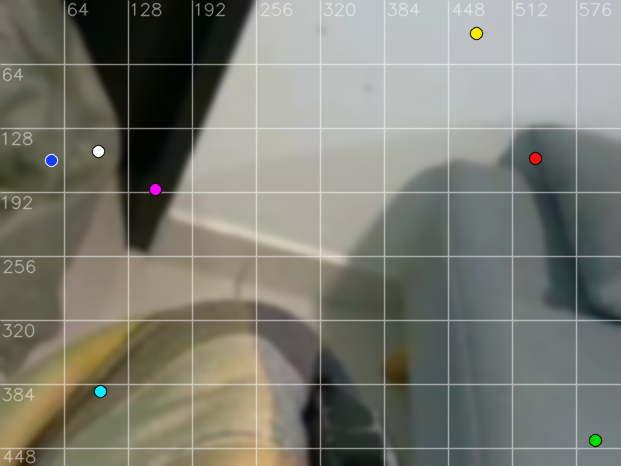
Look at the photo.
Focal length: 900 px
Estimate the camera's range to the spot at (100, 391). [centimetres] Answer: 9.5 cm.
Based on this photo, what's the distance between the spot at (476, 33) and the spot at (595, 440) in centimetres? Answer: 43.4 cm.
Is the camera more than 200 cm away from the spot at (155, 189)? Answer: No.
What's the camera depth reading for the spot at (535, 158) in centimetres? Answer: 105.2 cm.
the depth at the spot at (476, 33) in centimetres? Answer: 97.3 cm.
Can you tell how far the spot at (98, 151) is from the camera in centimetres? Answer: 88.9 cm.
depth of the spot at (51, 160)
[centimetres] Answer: 82.1 cm.
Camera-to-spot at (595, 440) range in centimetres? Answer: 86.0 cm.
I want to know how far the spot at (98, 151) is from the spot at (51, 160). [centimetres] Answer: 7.5 cm.
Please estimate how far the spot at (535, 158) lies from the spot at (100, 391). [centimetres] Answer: 100.2 cm.
